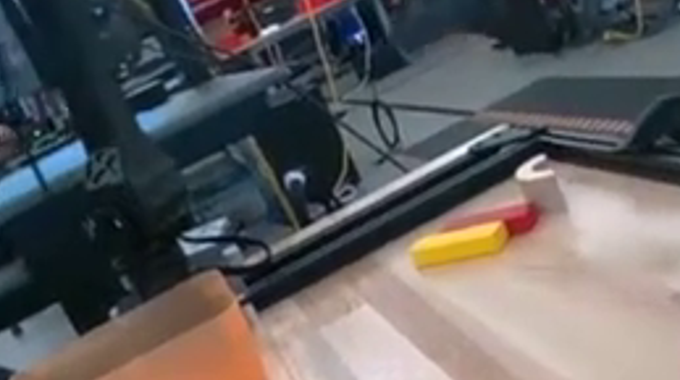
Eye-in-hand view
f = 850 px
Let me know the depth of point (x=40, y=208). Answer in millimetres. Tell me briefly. About 1107 mm.
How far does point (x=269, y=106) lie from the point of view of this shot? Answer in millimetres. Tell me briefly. About 1194 mm.
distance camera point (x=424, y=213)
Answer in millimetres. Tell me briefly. Somewhere near 798 mm.
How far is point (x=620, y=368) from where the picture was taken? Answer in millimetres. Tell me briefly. Looks like 437 mm.
